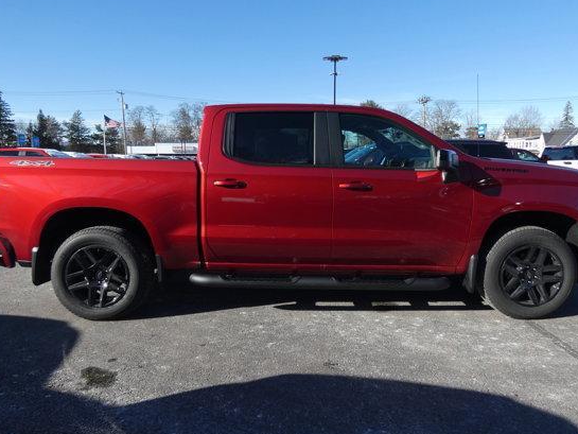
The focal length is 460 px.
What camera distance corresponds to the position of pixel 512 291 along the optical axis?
14.1ft

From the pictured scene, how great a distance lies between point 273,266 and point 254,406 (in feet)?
5.07

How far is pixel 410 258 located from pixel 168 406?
2400mm

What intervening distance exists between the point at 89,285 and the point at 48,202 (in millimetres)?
833

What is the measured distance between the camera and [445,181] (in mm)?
4022

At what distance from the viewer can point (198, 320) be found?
430 cm

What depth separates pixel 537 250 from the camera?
13.9ft

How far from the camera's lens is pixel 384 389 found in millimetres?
3060

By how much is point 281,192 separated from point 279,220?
0.25 meters

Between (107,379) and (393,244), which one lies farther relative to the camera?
(393,244)

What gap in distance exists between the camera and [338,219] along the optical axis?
4.04m

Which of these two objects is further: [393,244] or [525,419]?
[393,244]

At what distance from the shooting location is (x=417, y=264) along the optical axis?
4.21 meters

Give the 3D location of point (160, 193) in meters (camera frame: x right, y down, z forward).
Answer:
(-1.12, -0.21, 4.03)

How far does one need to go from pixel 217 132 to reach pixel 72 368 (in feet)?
7.34

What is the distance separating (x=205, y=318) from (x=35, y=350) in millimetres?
1391

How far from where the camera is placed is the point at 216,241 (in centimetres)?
413

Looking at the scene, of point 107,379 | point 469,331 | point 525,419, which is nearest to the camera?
point 525,419

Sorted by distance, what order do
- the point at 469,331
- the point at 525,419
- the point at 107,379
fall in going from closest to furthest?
the point at 525,419, the point at 107,379, the point at 469,331

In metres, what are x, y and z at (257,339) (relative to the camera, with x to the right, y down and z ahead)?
(-0.26, 1.02, 3.87)

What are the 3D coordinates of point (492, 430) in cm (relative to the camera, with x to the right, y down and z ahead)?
(116, 121, 262)

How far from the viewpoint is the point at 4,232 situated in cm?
426

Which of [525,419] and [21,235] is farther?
[21,235]
